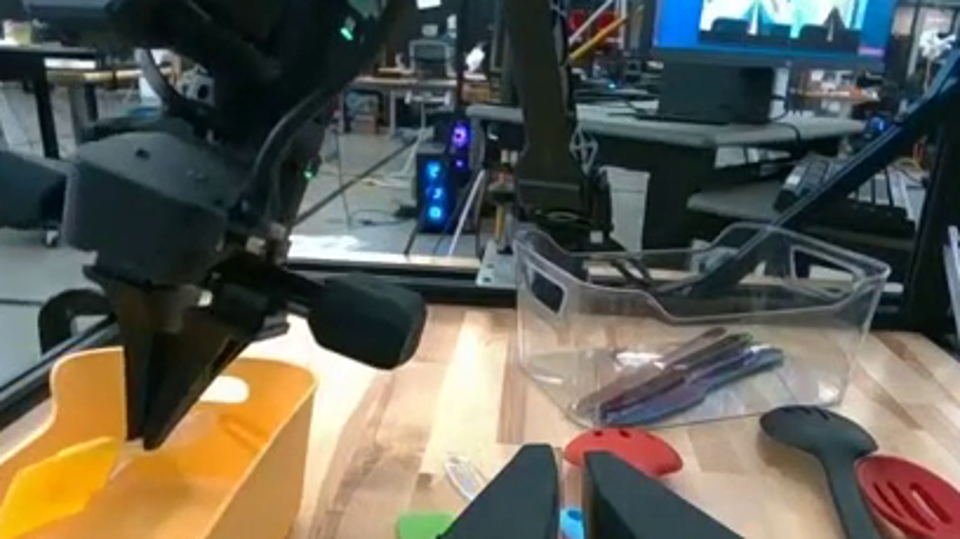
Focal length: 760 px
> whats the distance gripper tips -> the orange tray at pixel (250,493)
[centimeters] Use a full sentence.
The straight-line distance between the gripper tips and the orange tray is 23.9 centimetres.
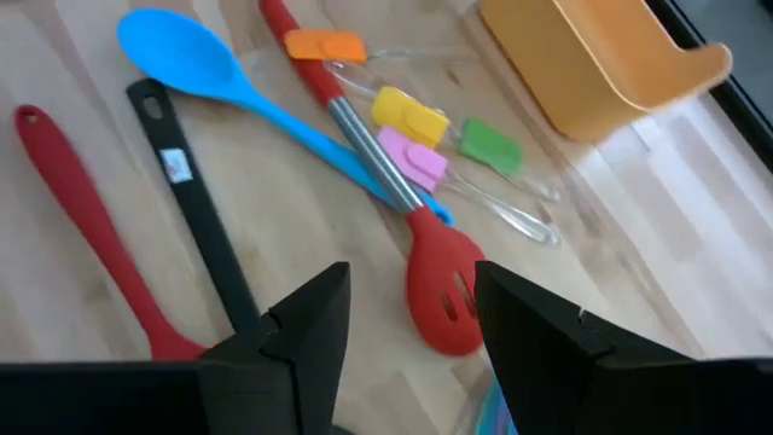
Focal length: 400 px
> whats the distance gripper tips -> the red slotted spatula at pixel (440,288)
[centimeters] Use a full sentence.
The straight-line distance between the gripper tips and the red slotted spatula at pixel (440,288) is 15.1 centimetres.
